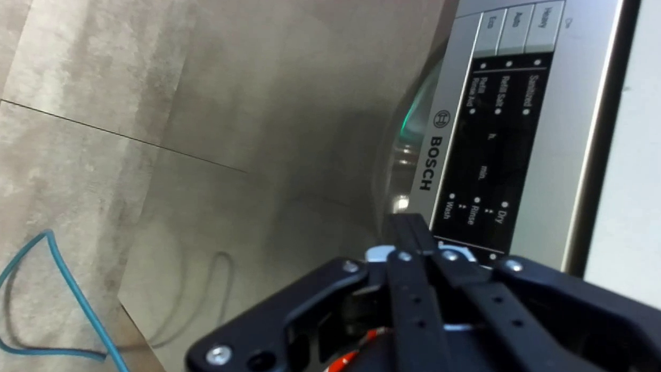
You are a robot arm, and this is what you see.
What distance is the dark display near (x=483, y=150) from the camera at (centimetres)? Approx. 23.2 centimetres
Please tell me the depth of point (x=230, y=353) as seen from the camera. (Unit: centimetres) Approx. 8.6 centimetres
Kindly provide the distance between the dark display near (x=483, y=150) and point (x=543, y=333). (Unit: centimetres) Approx. 16.4 centimetres
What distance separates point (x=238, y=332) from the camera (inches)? Approx. 3.6 inches
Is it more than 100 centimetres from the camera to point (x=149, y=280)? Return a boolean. False
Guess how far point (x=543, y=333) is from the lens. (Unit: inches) Approx. 3.3 inches
